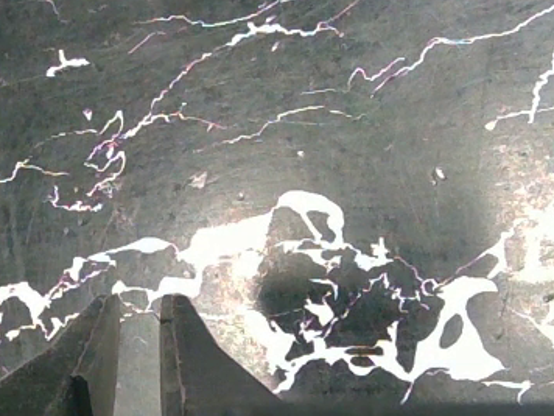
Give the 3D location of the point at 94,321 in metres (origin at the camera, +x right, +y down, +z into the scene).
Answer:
(-0.033, 0.021, 0.119)

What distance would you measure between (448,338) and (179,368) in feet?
0.371

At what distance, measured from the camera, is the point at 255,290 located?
0.669ft

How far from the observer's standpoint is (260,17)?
0.682 ft

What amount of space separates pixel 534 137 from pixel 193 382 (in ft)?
0.432

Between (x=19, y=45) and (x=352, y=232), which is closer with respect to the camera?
(x=352, y=232)

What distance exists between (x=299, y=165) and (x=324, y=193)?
11 mm

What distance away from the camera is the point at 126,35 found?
0.715ft

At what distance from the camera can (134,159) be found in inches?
8.48

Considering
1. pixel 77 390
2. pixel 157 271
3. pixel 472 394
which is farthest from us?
pixel 157 271

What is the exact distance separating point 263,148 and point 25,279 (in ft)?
0.308

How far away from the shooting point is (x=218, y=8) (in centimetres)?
21.1

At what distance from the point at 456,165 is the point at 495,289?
3.4 centimetres

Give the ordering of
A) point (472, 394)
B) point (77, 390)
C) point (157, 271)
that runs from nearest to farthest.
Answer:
point (77, 390), point (472, 394), point (157, 271)

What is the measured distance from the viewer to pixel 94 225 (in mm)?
218

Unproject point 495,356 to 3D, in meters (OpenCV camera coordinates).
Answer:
(0.057, 0.039, 0.188)

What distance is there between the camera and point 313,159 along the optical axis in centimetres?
20.2

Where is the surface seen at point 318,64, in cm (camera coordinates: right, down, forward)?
(1.1, -4.2, 20.3)

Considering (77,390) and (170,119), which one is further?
(170,119)

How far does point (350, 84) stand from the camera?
20.0 cm

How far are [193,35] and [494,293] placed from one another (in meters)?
0.116

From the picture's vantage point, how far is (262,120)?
0.206 meters
